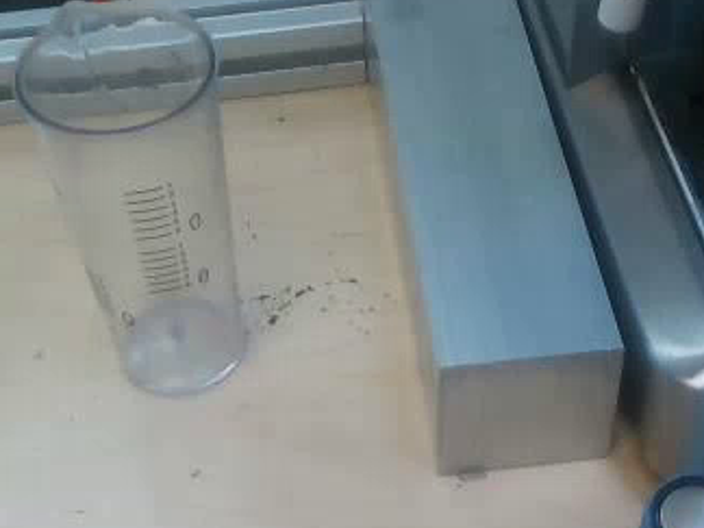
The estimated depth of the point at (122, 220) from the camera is 0.350 metres.
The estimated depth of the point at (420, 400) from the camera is 0.405 metres.
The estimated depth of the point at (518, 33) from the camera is 0.449 metres.
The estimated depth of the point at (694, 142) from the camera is 0.398 metres.
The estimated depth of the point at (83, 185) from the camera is 0.341 metres.
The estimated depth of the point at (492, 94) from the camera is 0.427 metres.
